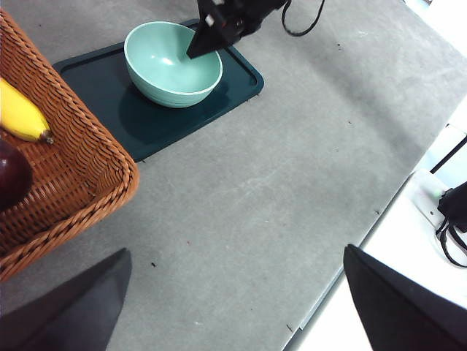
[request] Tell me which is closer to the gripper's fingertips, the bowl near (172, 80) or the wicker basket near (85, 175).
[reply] The wicker basket.
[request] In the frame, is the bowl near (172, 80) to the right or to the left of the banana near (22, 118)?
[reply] Right.
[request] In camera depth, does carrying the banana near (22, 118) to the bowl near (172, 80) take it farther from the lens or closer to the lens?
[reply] Farther.
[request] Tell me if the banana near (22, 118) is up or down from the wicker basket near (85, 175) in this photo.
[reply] Up.
